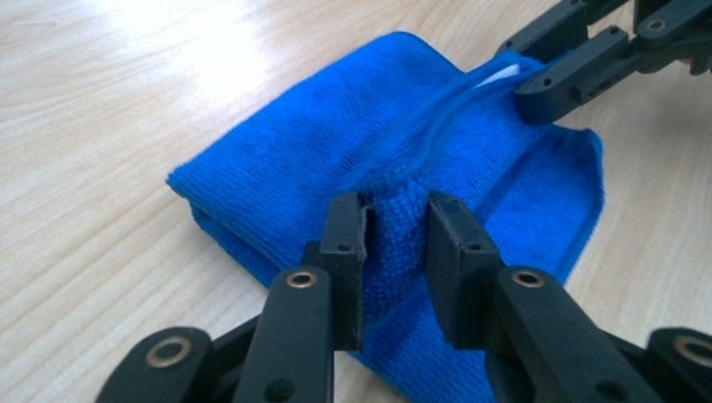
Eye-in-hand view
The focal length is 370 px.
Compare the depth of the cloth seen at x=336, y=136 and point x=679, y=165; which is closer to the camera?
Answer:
That's the cloth seen at x=336, y=136.
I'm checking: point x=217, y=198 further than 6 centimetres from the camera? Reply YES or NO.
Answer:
YES
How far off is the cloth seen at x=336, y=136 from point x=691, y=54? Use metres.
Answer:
Approximately 0.13 metres.
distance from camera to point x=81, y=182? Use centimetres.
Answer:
Roughly 16 centimetres from the viewpoint.
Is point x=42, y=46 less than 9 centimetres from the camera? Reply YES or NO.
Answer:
NO
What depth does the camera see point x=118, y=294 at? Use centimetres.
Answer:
14 centimetres or so.
